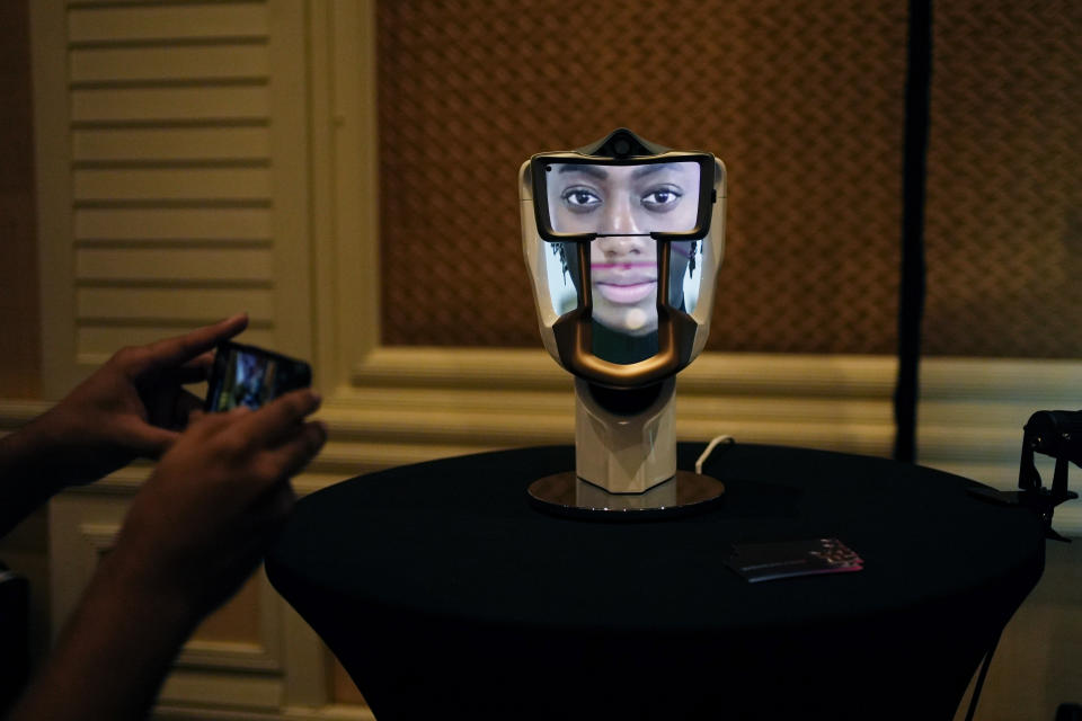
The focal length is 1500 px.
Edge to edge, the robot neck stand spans 11 centimetres.
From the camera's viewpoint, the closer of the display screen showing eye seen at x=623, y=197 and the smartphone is the smartphone.
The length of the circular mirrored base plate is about 20 centimetres.
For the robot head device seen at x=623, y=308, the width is 18 centimetres.
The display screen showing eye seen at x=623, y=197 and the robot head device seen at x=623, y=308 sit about 12 centimetres from each other.
